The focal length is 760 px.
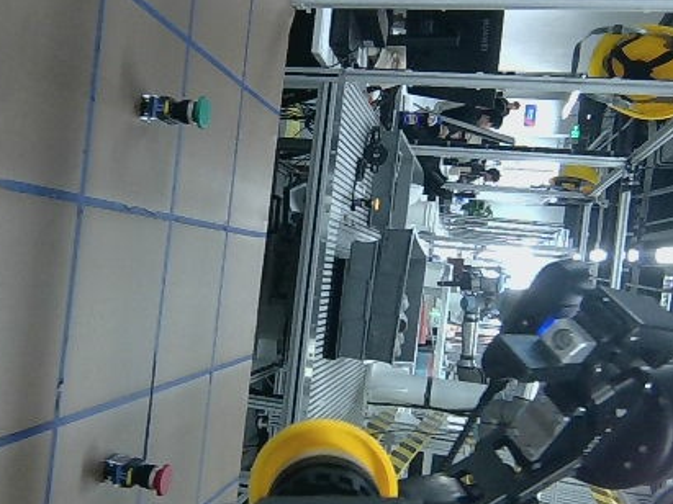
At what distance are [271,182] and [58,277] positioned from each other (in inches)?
28.86

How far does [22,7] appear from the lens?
0.657 m

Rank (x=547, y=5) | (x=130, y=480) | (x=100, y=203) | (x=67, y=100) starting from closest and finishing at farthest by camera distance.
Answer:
(x=67, y=100) < (x=100, y=203) < (x=130, y=480) < (x=547, y=5)

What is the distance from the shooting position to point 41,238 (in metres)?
0.724

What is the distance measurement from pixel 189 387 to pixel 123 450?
8.27 inches

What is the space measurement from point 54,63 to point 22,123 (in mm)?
78

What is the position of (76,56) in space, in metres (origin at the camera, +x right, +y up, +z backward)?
(-0.262, 0.198, -0.750)

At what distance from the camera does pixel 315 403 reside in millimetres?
2282

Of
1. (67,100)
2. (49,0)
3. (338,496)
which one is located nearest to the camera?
(338,496)

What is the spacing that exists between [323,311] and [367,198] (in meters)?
0.559

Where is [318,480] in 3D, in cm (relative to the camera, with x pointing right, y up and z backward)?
(-0.4, -5.5, -18.2)

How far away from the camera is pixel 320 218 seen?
6.978 ft

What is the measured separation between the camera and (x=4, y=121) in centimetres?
64.7

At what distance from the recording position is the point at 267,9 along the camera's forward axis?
133.1 centimetres

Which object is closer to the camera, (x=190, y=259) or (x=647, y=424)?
(x=647, y=424)

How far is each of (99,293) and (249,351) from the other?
0.624 meters

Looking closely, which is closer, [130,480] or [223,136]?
[130,480]

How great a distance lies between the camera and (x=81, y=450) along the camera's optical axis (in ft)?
2.777

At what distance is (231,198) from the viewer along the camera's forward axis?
1.257m

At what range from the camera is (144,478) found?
3.007 ft

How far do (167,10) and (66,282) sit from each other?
380 mm

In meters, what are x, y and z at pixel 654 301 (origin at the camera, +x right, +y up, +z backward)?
(0.153, -0.024, -0.379)

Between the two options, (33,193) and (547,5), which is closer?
(33,193)
